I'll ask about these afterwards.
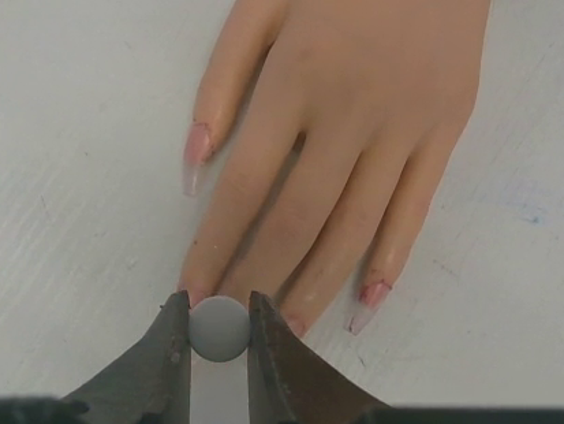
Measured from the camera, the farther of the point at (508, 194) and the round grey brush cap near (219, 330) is the point at (508, 194).
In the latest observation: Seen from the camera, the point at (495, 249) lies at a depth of 193 millimetres.
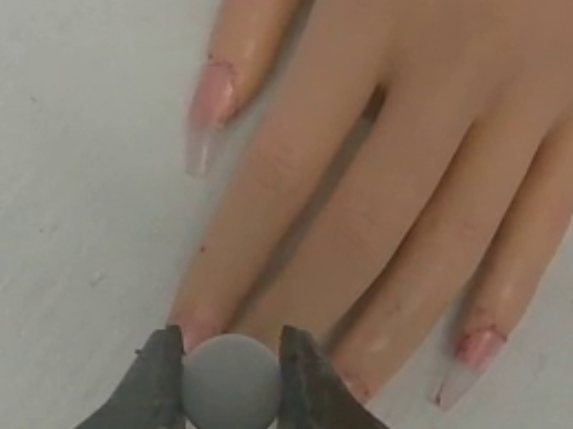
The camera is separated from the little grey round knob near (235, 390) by 123 millimetres.
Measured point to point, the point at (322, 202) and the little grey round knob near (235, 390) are 65 millimetres apart.
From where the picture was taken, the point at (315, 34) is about 175 millimetres away.
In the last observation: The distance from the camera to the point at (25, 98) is 195 millimetres.
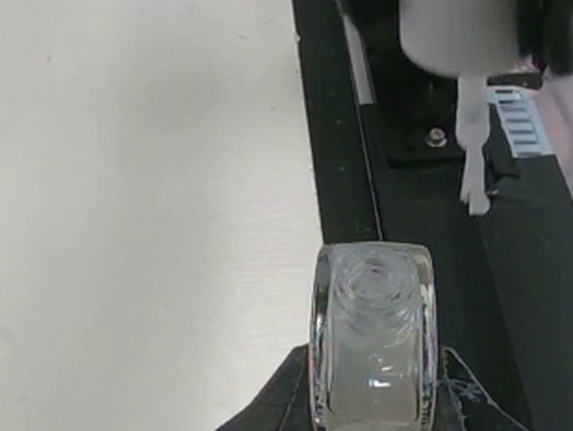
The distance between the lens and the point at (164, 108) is 536 millimetres.
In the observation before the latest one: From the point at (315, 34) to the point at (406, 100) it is 23 millimetres.
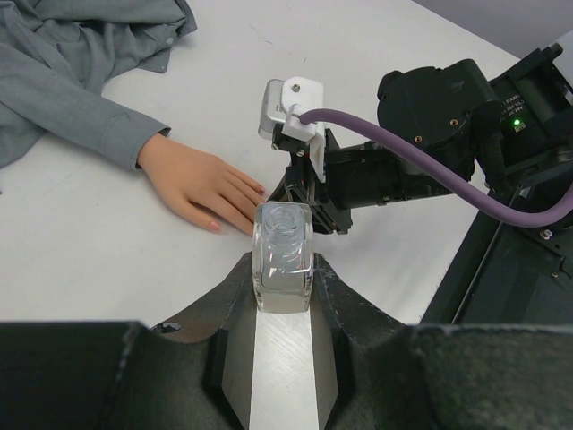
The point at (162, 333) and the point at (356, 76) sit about 573 millimetres from each other.
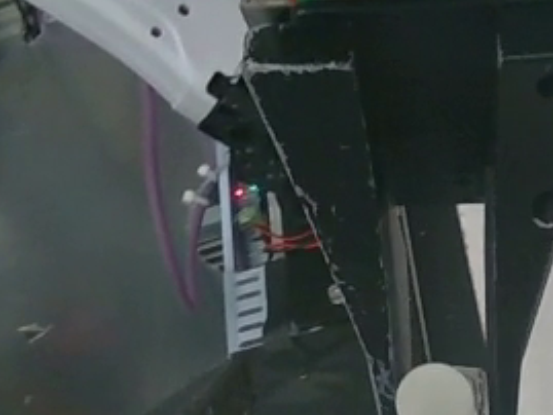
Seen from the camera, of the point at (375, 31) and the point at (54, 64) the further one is the point at (54, 64).
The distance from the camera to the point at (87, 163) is 668 millimetres.
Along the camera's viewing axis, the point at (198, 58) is 431 millimetres out.
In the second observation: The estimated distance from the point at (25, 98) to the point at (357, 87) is 77 millimetres.
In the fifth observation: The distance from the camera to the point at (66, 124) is 697 millimetres.
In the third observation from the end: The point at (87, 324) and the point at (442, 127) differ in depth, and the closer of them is the point at (87, 324).
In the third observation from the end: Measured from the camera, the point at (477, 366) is 397 millimetres away.
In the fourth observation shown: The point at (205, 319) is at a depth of 81 millimetres.
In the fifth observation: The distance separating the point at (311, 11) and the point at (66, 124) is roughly 566 millimetres.
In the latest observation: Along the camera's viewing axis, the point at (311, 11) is 159 millimetres out.
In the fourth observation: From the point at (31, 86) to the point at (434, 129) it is 447 millimetres.
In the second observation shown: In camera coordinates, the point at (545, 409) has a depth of 187 millimetres.
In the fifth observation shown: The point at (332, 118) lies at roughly 163 millimetres from the camera.
